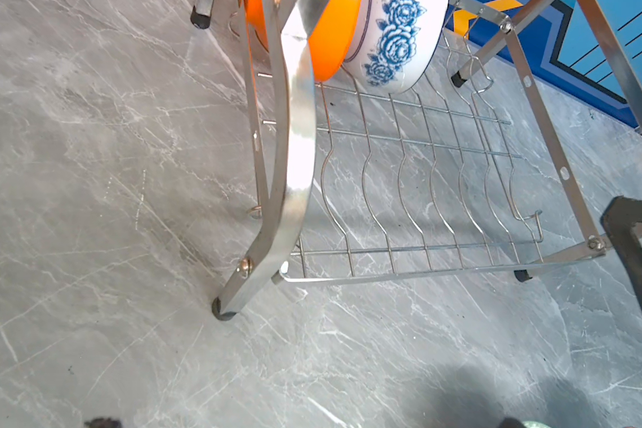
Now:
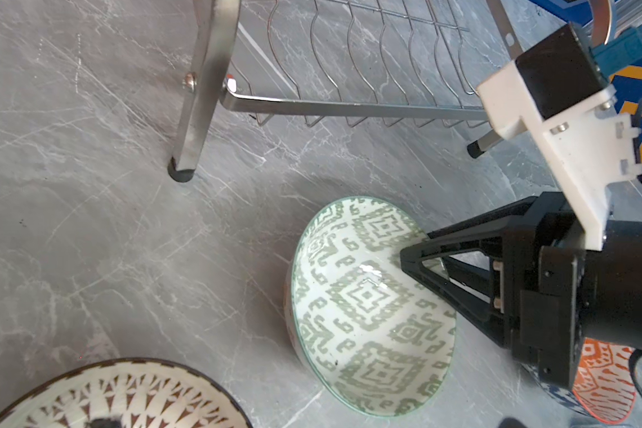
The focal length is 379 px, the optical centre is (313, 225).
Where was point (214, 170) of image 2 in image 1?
[256, 306]
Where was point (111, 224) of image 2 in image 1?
[152, 369]
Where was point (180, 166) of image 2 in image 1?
[225, 310]
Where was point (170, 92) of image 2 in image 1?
[221, 223]
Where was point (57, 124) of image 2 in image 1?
[115, 263]
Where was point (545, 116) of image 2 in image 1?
moved
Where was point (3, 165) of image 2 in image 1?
[61, 309]
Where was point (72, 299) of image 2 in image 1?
out of view
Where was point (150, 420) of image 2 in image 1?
out of view
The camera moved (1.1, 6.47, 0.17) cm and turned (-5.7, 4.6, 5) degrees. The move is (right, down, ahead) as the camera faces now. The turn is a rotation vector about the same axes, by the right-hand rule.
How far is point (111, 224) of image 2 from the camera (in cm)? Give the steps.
Same point in image 1: (152, 369)
Lens distortion: small, but non-square pixels can throw off triangulation
Estimated depth ≈ 21.6 cm
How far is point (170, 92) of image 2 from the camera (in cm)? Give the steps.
Same point in image 1: (221, 223)
Lens distortion: small, but non-square pixels can throw off triangulation
Estimated depth ≈ 25.9 cm
